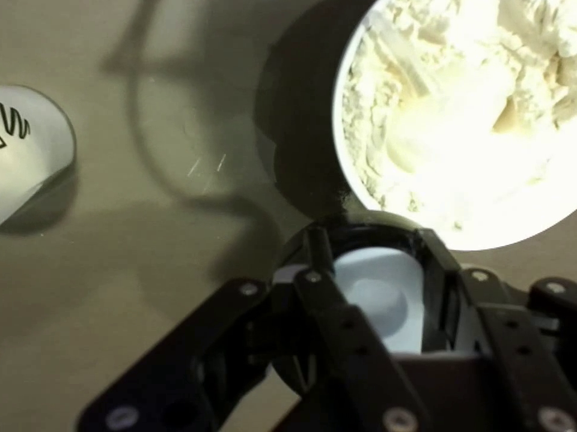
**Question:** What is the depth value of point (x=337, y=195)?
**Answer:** 32.3 cm.

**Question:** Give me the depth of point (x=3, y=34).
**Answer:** 27.9 cm.

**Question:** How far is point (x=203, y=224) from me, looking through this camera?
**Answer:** 33.1 cm.

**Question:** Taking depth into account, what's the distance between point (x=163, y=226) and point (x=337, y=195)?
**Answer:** 13.2 cm.

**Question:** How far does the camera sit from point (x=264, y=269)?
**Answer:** 34.7 cm.

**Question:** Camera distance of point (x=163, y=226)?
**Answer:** 33.2 cm.

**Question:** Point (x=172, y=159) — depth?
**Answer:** 31.2 cm.

